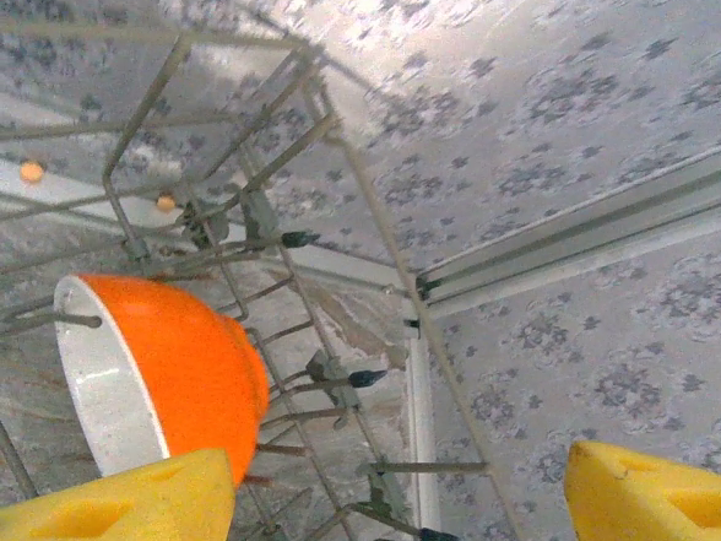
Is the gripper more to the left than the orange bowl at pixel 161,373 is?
no
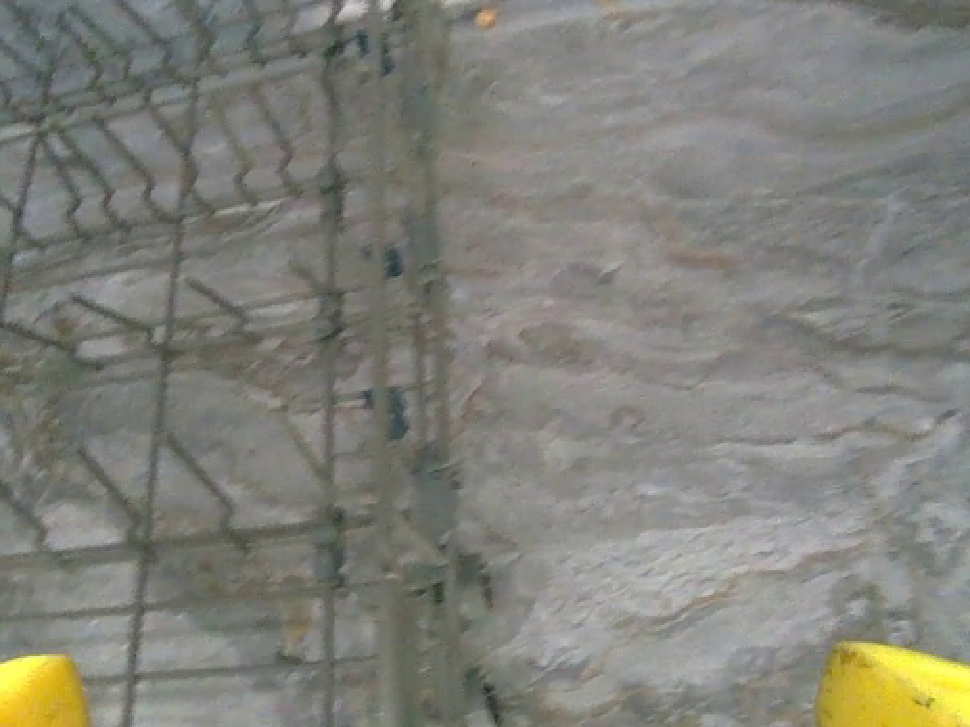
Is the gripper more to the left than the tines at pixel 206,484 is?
no
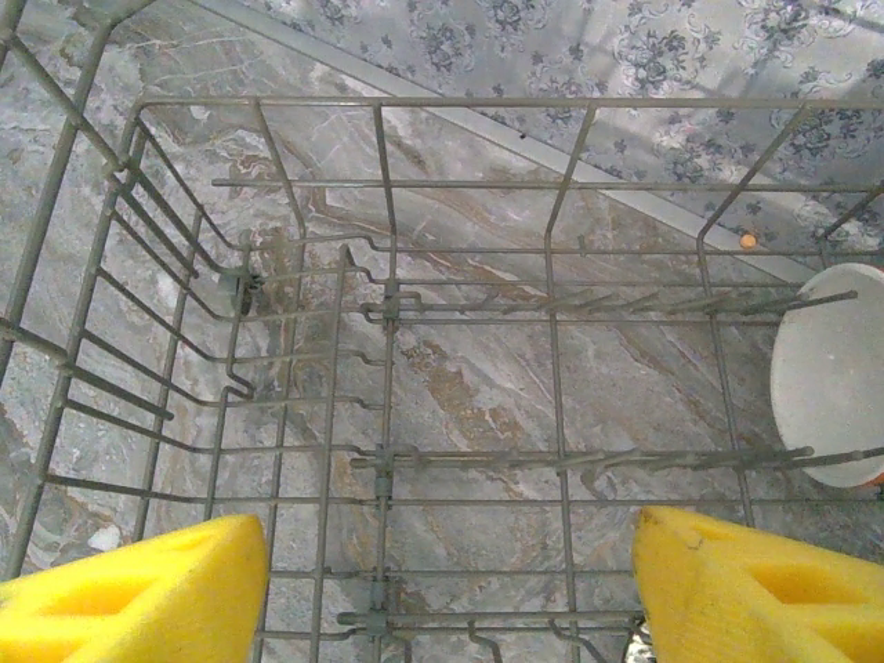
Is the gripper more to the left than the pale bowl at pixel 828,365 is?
yes
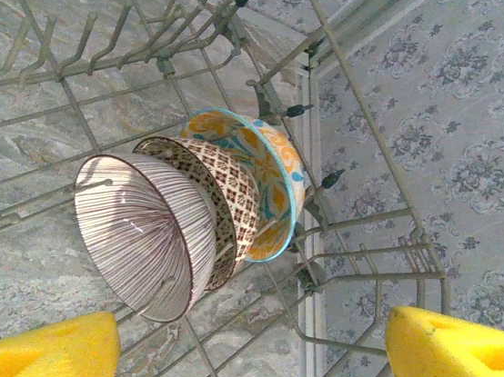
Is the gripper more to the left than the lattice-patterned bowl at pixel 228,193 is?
no
